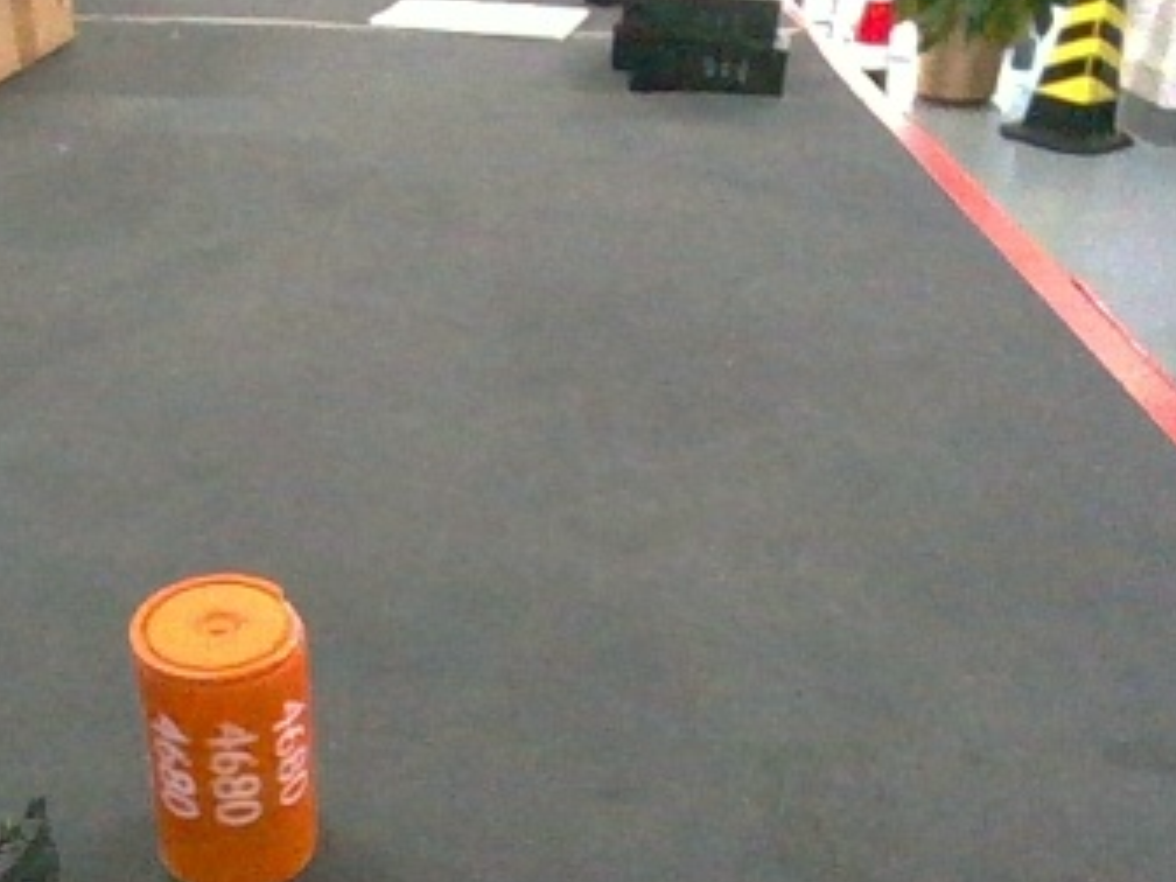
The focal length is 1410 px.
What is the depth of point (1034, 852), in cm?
41.8
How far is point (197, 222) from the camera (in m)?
0.90
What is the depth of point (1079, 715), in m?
0.48
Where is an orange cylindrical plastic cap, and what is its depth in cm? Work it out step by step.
Location: (222, 656)
Edges: (148, 746), (314, 723)
Size in the image = √((314 − 148)² + (746 − 723)²) = 168 px
True size ≈ 4.4 cm
Distance from the camera = focal length × true size ÷ size in the image = 1410 × 4.4 ÷ 168 = 36.9 cm
